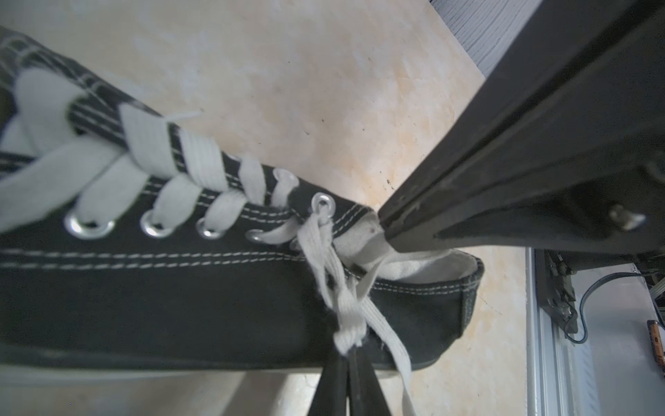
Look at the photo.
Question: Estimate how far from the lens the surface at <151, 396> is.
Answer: 8.3 centimeters.

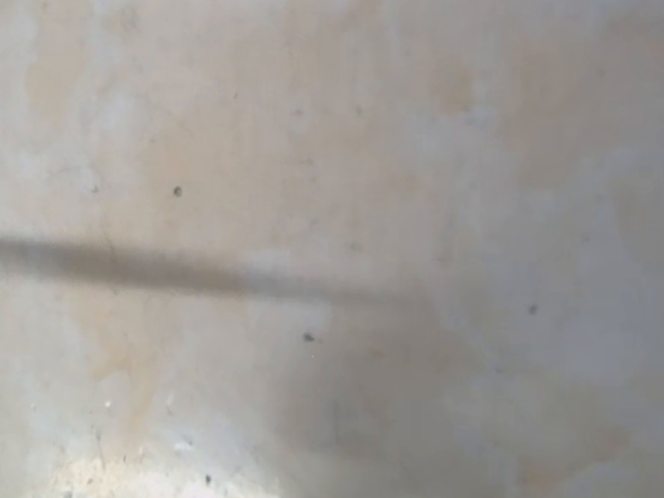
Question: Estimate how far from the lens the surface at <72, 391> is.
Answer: 12.6 centimeters.

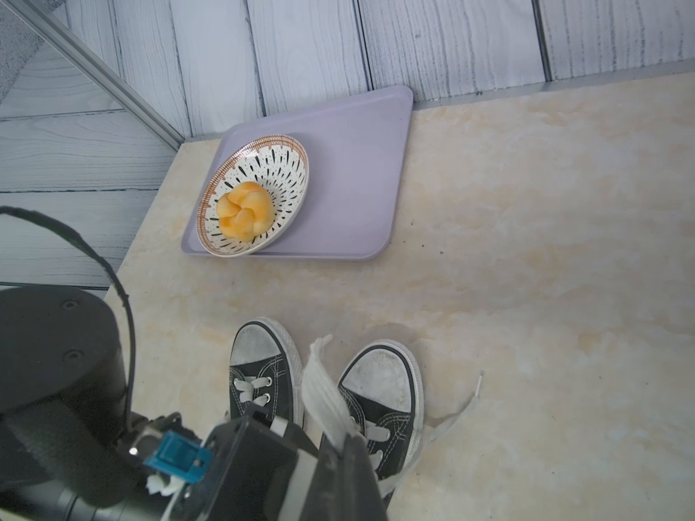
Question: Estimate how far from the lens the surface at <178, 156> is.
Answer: 63.8 centimeters.

